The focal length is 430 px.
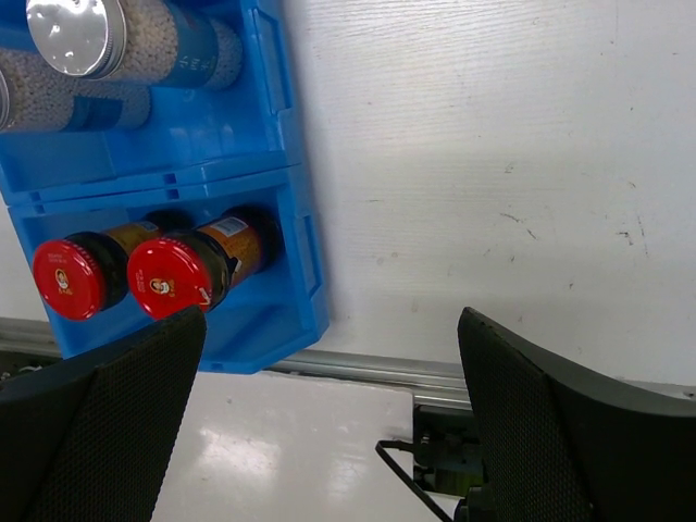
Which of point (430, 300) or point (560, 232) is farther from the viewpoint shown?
point (430, 300)

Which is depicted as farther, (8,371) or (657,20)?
(8,371)

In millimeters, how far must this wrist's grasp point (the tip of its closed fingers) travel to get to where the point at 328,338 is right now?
292

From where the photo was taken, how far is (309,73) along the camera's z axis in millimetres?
356

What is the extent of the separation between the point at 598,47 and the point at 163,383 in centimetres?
34.0

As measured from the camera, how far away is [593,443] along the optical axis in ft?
0.219

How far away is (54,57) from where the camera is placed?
245 mm

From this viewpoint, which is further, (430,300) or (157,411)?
(430,300)

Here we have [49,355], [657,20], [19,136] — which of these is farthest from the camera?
[49,355]

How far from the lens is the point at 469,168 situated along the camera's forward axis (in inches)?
13.51

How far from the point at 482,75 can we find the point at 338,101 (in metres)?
0.115

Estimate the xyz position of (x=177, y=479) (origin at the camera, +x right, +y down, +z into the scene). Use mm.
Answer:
(-232, 288, 575)

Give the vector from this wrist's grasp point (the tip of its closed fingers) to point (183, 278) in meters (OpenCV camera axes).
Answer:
(-0.106, -0.009, 0.139)

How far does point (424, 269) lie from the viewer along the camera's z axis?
0.382 meters

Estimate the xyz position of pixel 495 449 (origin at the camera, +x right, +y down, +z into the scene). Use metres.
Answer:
(0.039, 0.048, 0.111)

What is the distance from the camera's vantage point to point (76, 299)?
0.327m

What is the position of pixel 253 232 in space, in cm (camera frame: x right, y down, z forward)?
(-8.1, -3.0, 36.6)

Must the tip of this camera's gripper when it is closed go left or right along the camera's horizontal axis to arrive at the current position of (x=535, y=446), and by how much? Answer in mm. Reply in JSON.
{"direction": "right", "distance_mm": 45}

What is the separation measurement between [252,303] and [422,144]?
23.3 centimetres

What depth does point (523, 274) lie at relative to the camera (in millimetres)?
358

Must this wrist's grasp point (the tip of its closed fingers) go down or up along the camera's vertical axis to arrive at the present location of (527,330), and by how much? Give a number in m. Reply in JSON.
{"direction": "down", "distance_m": 0.038}

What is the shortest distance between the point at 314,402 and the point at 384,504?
144mm

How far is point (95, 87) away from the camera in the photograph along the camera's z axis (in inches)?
13.49

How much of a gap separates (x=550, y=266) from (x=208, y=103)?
33.4cm

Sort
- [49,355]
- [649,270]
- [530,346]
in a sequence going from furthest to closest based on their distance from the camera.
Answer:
[49,355] → [649,270] → [530,346]

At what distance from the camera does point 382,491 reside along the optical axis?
0.472 m

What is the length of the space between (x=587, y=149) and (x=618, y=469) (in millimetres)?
312
